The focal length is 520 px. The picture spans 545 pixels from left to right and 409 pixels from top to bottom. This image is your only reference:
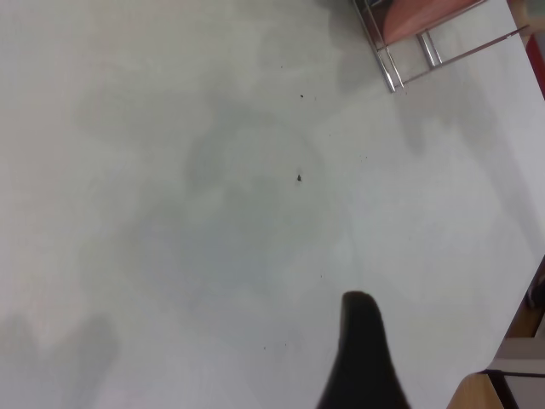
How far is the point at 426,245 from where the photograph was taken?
0.462 m

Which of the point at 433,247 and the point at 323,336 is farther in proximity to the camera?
the point at 433,247

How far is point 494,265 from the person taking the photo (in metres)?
0.543

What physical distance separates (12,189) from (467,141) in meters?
0.452

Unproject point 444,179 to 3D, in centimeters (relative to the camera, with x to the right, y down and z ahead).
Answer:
(15.9, -3.0, 50.4)

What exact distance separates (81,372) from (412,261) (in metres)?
0.287

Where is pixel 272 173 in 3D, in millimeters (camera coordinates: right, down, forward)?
(-4, -25, 350)

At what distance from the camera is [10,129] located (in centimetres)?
24.4

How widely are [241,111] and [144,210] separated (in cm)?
10.2

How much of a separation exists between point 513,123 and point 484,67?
0.080 meters

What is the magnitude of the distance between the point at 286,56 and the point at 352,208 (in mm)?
124

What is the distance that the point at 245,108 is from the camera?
1.133 feet

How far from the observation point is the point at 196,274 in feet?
0.971

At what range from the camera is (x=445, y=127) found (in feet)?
1.722

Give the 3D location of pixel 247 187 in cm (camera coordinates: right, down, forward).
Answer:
(-2.0, -1.5, 33.4)

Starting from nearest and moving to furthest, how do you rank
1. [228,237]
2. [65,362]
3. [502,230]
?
[65,362] → [228,237] → [502,230]

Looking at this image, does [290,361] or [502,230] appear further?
[502,230]

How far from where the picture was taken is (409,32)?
45.3 cm

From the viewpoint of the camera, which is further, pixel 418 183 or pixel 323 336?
pixel 418 183

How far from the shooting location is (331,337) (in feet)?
1.184

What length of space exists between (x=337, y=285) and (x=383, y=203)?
93 millimetres

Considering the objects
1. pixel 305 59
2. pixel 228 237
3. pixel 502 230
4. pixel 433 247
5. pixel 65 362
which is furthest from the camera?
pixel 502 230

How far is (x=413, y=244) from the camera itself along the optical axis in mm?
448
